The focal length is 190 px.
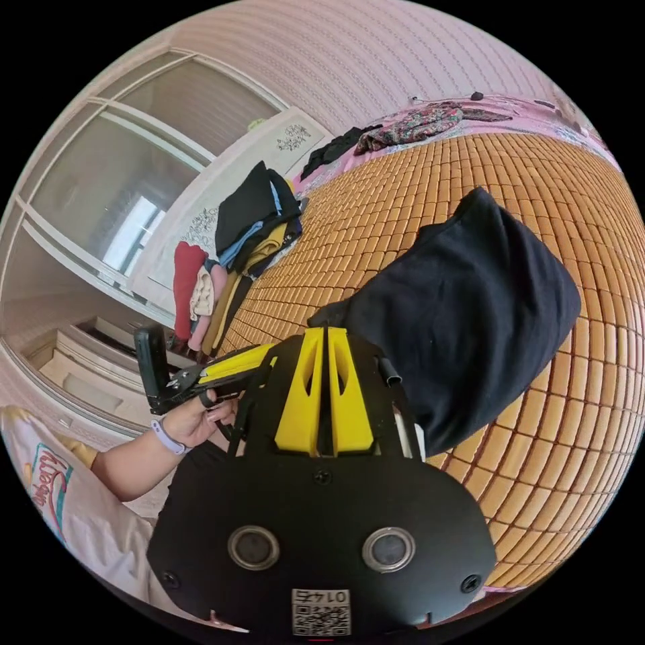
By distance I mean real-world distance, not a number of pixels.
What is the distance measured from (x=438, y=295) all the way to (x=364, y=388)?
4.63 inches

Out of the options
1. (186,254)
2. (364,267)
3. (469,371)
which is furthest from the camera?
(186,254)

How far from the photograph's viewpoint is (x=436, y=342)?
13.3 centimetres

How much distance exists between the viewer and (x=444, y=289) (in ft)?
0.453

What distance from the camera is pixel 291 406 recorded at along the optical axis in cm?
7.0

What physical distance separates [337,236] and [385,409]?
375 mm

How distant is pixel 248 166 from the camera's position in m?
0.830

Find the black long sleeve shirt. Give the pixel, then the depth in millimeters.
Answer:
(470,302), 117 millimeters

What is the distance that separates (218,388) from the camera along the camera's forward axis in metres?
0.162

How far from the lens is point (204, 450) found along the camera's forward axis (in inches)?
10.70

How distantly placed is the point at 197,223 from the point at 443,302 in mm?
1108

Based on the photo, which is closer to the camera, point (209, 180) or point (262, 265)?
point (262, 265)

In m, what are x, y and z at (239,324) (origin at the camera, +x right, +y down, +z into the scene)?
(-0.245, -0.011, 0.548)

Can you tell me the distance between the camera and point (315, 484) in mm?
42

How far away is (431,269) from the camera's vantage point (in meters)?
0.150

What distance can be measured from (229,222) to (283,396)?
565 millimetres

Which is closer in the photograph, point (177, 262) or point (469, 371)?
point (469, 371)

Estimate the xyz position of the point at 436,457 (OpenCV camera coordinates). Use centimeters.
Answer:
(10.0, 11.0, 12.1)
